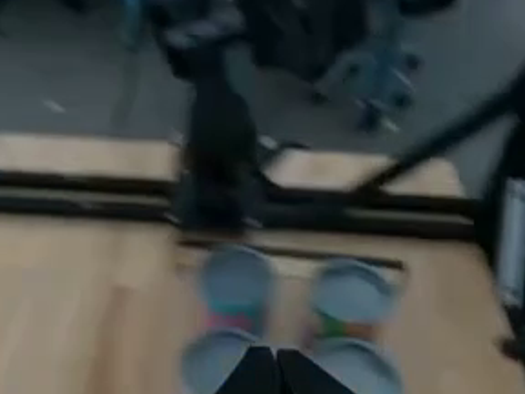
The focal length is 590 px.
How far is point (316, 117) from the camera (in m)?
2.67
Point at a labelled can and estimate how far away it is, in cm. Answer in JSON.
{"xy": [236, 278], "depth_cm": 46.6}
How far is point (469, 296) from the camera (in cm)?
74.4
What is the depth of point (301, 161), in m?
0.93
